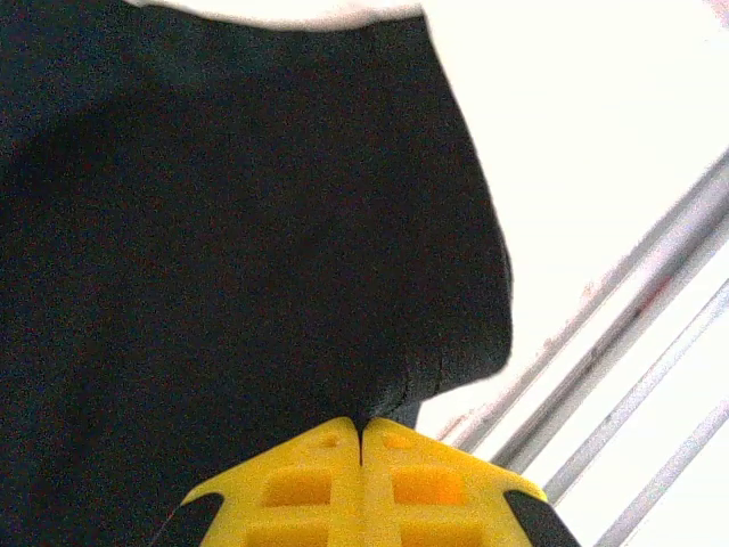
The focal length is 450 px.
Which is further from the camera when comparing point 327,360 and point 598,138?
point 598,138

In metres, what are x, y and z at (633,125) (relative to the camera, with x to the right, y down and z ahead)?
(0.108, -0.059, 0.174)

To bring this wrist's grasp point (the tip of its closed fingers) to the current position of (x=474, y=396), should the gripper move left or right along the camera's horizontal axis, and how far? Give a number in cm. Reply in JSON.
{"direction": "right", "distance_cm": 4.3}

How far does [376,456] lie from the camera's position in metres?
0.073

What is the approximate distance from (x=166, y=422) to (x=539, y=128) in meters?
0.172

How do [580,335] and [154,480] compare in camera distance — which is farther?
[580,335]

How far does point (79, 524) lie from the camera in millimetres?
144

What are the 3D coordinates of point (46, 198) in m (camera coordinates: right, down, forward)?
(-0.107, -0.026, 0.152)

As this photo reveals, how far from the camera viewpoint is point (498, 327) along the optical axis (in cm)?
15.8

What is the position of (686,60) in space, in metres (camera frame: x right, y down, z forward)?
(0.131, -0.085, 0.176)

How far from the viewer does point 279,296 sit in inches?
6.05

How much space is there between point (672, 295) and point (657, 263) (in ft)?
0.044

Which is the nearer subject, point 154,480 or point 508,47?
point 154,480

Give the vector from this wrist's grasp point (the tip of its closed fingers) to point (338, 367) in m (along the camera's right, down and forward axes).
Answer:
(-0.007, -0.004, 0.058)

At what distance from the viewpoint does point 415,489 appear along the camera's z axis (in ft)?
0.235

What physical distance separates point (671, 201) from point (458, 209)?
0.088 meters

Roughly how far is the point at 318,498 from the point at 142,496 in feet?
0.345

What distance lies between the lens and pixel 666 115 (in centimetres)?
17.5

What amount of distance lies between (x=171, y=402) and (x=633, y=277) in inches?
6.91

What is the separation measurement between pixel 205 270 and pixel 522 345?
4.67 inches

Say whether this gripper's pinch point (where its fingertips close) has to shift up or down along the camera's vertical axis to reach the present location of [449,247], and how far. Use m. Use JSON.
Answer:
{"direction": "up", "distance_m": 0.045}

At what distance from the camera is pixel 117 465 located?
0.146 meters

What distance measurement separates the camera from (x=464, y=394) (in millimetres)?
166

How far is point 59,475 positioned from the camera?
0.472 feet

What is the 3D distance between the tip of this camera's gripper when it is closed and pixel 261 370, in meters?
0.067
